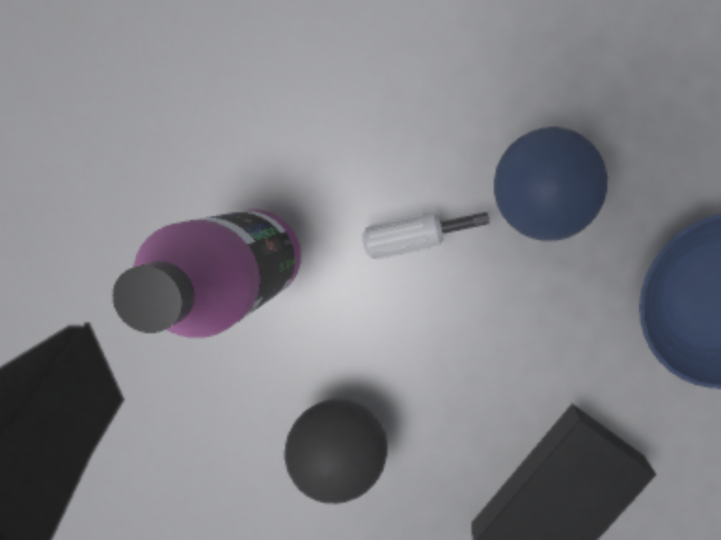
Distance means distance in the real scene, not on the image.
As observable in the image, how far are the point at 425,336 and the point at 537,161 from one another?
0.482 ft

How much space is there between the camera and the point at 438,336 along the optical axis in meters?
0.391

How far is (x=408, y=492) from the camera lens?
0.414 meters

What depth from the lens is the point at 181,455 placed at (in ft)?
1.432

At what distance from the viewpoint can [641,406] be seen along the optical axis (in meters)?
0.376

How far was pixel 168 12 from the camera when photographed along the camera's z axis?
384 millimetres

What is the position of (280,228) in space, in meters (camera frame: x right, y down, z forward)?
(-0.048, -0.026, 0.376)

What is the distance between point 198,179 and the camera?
40.0 cm

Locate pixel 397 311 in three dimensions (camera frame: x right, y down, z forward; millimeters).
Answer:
(27, 29, 393)

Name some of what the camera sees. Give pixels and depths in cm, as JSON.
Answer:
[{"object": "box", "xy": [561, 499], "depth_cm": 36.8}, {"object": "screwdriver", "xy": [414, 233], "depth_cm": 36.1}, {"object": "ball", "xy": [550, 183], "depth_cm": 29.9}, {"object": "bottle", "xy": [207, 274], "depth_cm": 28.4}]

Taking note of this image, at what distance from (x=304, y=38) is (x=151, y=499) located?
1.130 ft

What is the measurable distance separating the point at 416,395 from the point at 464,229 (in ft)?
0.399

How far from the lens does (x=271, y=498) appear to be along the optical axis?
1.416 feet

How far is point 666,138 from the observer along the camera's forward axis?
1.133ft
